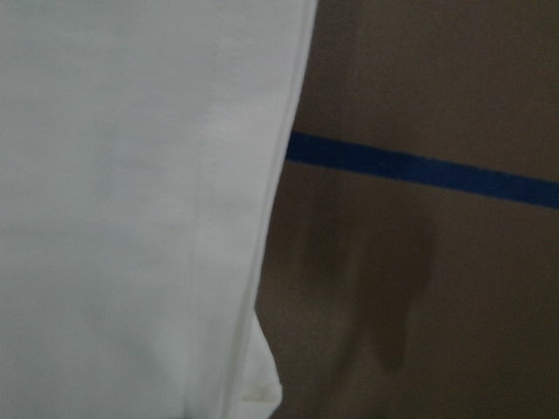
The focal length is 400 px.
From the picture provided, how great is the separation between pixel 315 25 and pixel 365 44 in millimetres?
18

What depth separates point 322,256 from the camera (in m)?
0.148

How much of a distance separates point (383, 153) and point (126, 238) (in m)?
0.093

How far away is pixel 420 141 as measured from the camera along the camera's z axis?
14.5 cm

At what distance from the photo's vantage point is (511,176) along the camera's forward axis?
0.504 ft

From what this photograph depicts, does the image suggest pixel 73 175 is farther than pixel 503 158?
No

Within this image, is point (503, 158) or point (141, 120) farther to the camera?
point (503, 158)

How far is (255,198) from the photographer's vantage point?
138 millimetres

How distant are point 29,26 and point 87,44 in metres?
0.016

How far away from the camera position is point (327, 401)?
162 mm

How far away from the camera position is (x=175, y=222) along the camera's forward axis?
0.440 ft

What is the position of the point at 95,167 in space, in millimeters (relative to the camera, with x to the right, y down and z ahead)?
(-58, -13, 126)

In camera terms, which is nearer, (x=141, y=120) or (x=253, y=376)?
(x=141, y=120)

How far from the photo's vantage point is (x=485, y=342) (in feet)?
0.550

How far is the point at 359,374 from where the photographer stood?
16.1cm

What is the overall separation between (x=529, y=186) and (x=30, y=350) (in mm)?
189

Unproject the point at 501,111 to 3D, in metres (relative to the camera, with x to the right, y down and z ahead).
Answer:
(0.081, -0.035, 0.147)

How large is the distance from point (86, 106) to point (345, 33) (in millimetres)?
85

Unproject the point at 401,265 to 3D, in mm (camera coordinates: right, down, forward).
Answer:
(46, 22, 154)

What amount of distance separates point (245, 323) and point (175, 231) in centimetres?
4.1

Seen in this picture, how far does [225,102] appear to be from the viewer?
0.129m
